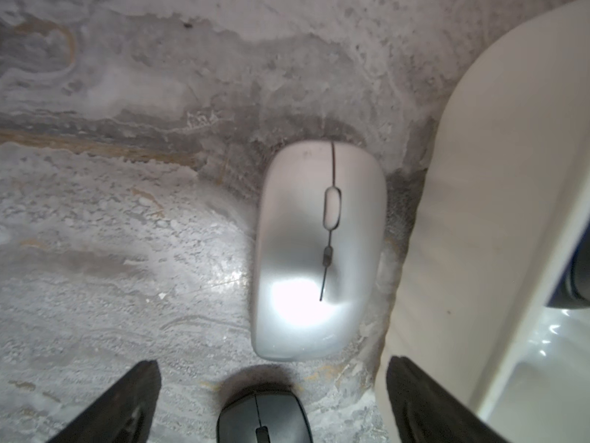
[request] distance point (531, 425) and point (244, 71)
I need it in m. Digits only.
[reply] 0.280
[request] What depth does the camera see point (179, 258) at? I need it in m. Digits only.
[reply] 0.112
[request] the camera and point (244, 71) less than 0.15 meters apart?
[reply] Yes.
[request] Report the depth difference of point (531, 425) with respect to point (119, 405). I need it in m. Digits only.
[reply] 0.125
